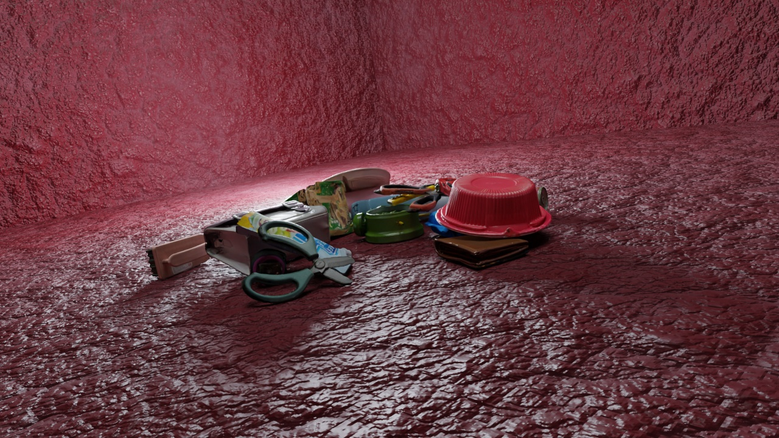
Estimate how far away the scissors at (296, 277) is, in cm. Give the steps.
Edge pixels: (242, 282), (351, 281)
Physical size parallel to the image plane ~ 16.4 cm
Size in pixels = sqrt((351 - 242)**2 + (282 - 281)**2) = 109 px
Focal length ~ 560 px
Distance = focal length * physical size / size in pixels = 560 * 16.4 / 109 = 84.3 cm
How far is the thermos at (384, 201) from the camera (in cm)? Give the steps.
Edge pixels: (349, 205), (443, 205)
Physical size parallel to the image plane ~ 20.7 cm
Size in pixels = 443 - 349 = 94 px
Distance = focal length * physical size / size in pixels = 560 * 20.7 / 94 = 123.3 cm
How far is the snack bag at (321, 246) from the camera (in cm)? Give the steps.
Edge pixels: (243, 214), (351, 265)
Physical size parallel to the image plane ~ 19.6 cm
Size in pixels = sqrt((351 - 243)**2 + (265 - 214)**2) = 119 px
Distance = focal length * physical size / size in pixels = 560 * 19.6 / 119 = 92.2 cm
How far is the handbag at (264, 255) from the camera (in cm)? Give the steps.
Edge pixels: (206, 252), (328, 226)
Physical size parallel to the image plane ~ 23.6 cm
Size in pixels = sqrt((328 - 206)**2 + (252 - 226)**2) = 125 px
Distance = focal length * physical size / size in pixels = 560 * 23.6 / 125 = 105.7 cm
